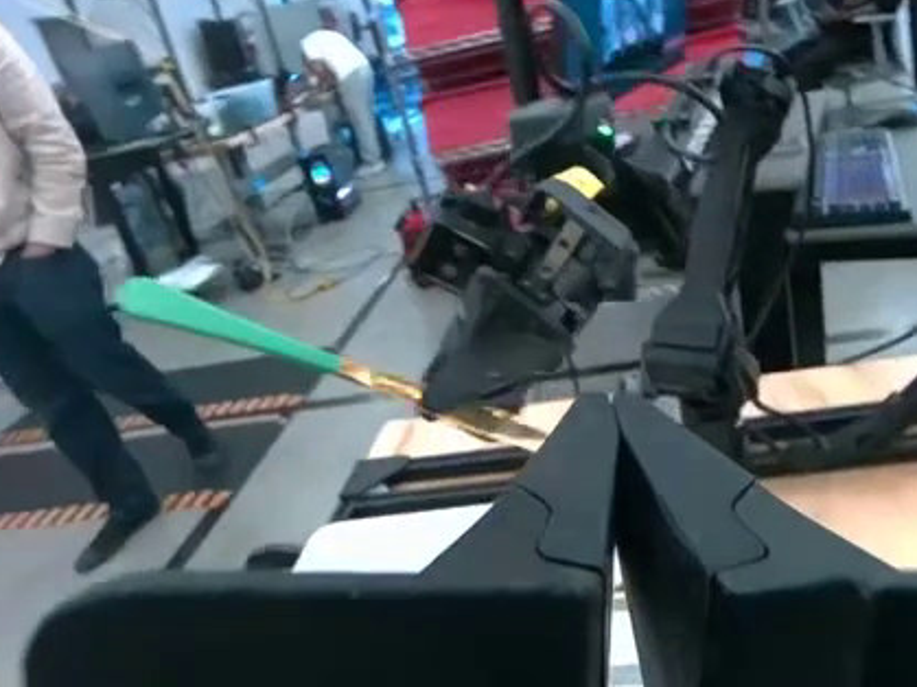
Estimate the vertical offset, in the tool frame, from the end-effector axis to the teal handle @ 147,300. 53 millimeters down
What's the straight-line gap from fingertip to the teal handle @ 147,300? about 284 millimeters
